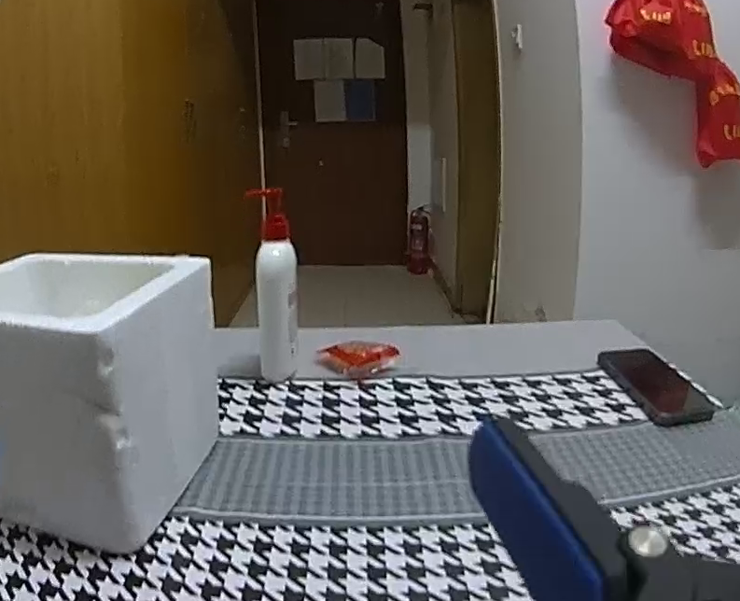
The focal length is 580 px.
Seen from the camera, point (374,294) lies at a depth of 12 feet.
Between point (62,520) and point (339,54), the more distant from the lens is point (339,54).
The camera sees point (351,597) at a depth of 1 foot.
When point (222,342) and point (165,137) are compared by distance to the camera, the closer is point (222,342).
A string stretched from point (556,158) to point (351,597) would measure 5 feet.
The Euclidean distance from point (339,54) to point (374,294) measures 6 feet.
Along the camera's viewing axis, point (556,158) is 5 feet out.
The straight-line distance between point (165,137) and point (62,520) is 6 feet.
